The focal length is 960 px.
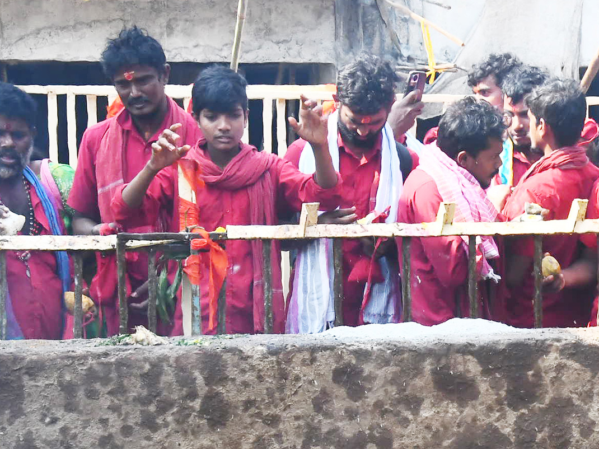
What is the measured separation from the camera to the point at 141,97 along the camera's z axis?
4083 mm

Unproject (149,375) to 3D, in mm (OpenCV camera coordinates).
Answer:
(-413, 416, 2624)

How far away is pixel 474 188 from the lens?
3717 millimetres

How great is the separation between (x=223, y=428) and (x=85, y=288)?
1.57 m

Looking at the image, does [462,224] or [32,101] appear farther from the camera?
[32,101]

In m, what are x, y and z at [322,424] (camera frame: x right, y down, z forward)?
(0.06, 0.55, 2.66)

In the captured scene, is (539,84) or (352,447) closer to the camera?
(352,447)

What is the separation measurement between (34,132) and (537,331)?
8.07 feet

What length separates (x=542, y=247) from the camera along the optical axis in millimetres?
3629

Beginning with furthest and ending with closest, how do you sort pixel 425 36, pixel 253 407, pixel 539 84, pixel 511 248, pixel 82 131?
pixel 82 131 > pixel 425 36 > pixel 539 84 > pixel 511 248 > pixel 253 407

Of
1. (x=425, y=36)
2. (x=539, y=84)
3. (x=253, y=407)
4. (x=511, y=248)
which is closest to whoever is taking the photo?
(x=253, y=407)

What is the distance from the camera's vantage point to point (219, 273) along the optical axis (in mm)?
3066

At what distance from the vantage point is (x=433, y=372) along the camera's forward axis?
2.68 m

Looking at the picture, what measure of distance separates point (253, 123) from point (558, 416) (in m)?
5.24

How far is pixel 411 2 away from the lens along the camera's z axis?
696cm

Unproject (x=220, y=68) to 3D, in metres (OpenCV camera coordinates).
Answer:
(-0.33, -0.66, 4.02)

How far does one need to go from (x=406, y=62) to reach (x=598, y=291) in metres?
4.00

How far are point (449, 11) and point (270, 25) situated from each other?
1.35 m

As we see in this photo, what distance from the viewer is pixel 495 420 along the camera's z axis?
2695mm

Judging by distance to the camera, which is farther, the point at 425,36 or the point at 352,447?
the point at 425,36

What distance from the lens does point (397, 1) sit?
6.91m

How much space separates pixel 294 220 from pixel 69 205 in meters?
0.97

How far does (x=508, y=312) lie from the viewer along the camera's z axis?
147 inches
